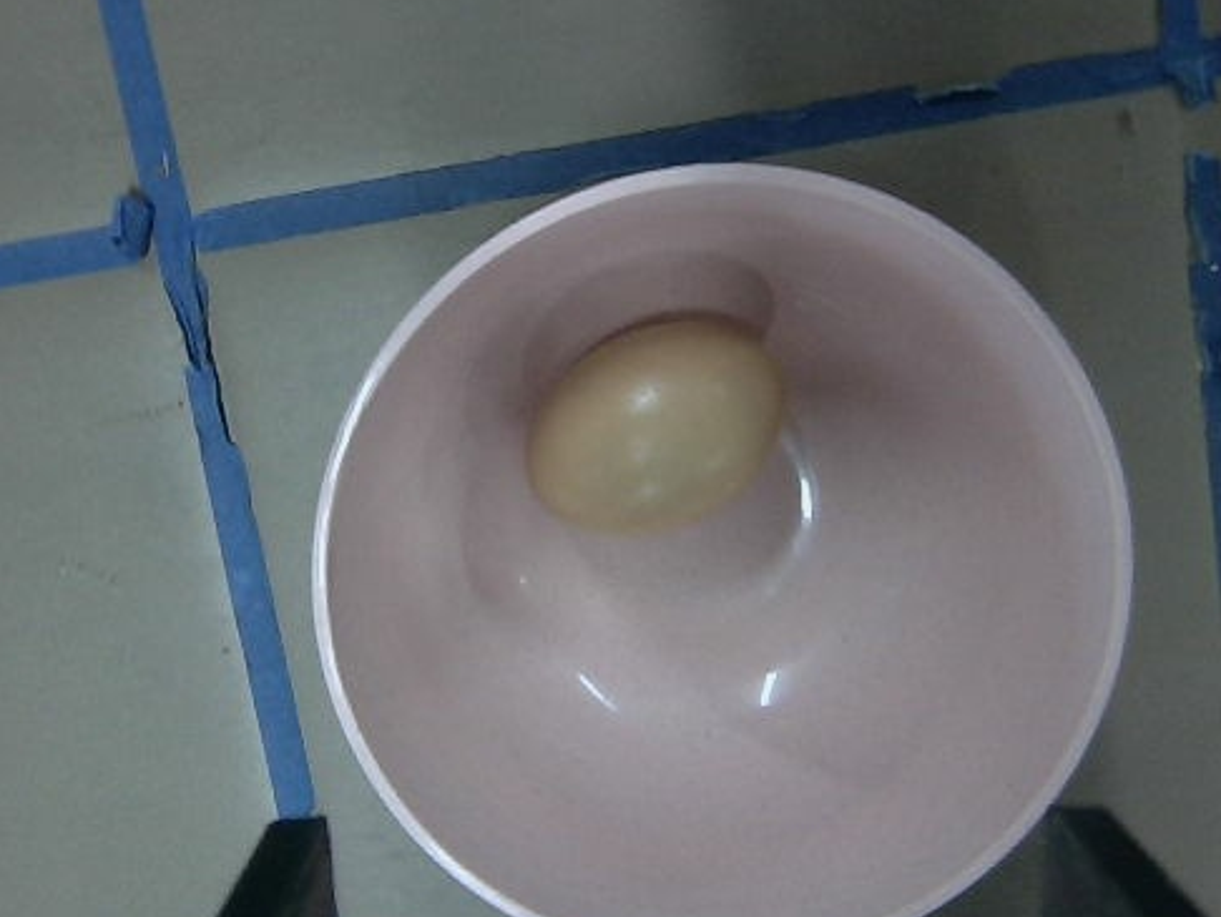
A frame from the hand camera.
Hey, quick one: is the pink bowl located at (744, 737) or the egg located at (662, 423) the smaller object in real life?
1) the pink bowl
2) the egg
2
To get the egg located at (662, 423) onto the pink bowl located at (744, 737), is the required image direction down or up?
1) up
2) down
2
